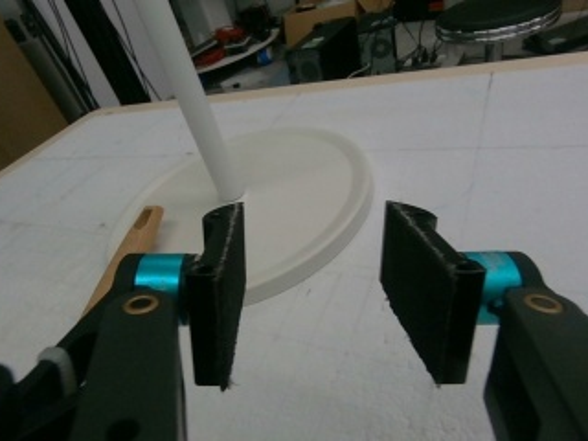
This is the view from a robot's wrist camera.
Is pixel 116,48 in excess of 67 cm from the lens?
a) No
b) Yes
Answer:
b)
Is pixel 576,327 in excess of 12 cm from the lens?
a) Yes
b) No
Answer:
b)
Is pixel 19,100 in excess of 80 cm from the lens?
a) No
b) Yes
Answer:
b)
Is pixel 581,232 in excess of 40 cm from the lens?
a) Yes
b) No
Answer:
b)
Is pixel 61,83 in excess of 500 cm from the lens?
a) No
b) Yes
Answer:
a)
